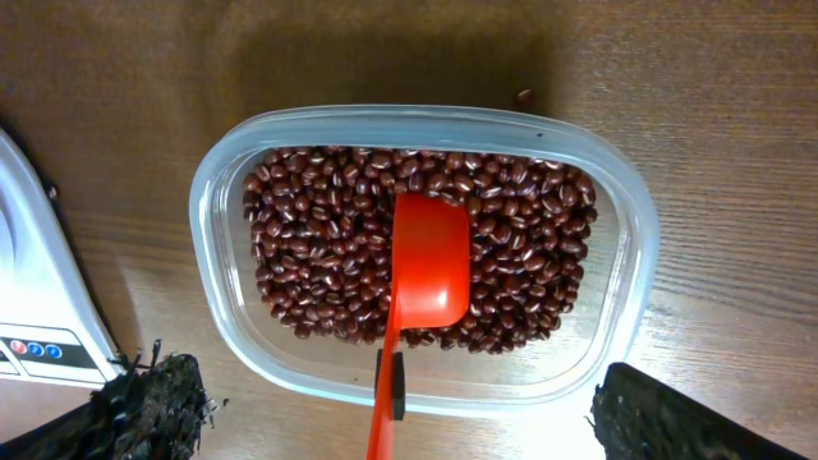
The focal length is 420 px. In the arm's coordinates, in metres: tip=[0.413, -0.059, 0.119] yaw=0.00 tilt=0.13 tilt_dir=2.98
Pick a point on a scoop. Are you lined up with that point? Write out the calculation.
Scoop: at (430, 228)
Going straight down, the gripper lands at: (428, 259)
Offset right in the picture ≈ 0.000 m
Offset up in the picture ≈ 0.009 m
Picture right, in the arm's axes = (cos(yaw), sin(yaw)) = (cos(0.00), sin(0.00)) = (1.000, 0.000)
Picture up, in the arm's axes = (-sin(yaw), cos(yaw)) = (0.000, 1.000)
Move = offset right × picture right + offset up × picture up = 0.000 × (1.000, 0.000) + 0.009 × (0.000, 1.000) = (0.000, 0.009) m
Goal = tip + move = (0.413, -0.059) + (0.000, 0.009) = (0.413, -0.050) m
Distance to move = √(0.000² + 0.009²) = 0.009 m
Lined up (within 0.02 m)? 0.009 < 0.02, so yes
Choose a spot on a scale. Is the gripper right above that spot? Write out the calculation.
Scale: at (58, 349)
Going straight down, the gripper lands at: (428, 259)
Offset right in the picture ≈ -0.252 m
Offset up in the picture ≈ -0.115 m
Picture right, in the arm's axes = (cos(yaw), sin(yaw)) = (cos(0.00), sin(0.00)) = (1.000, 0.000)
Picture up, in the arm's axes = (-sin(yaw), cos(yaw)) = (0.000, 1.000)
Move = offset right × picture right + offset up × picture up = -0.252 × (1.000, 0.000) + (-0.115) × (0.000, 1.000) = (-0.252, -0.115) m
Goal = tip + move = (0.413, -0.059) + (-0.252, -0.115) = (0.161, -0.174) m
Distance to move = √((-0.252)² + (-0.115)²) = 0.277 m
Lined up (within 0.02 m)? 0.277 ≥ 0.02, so no
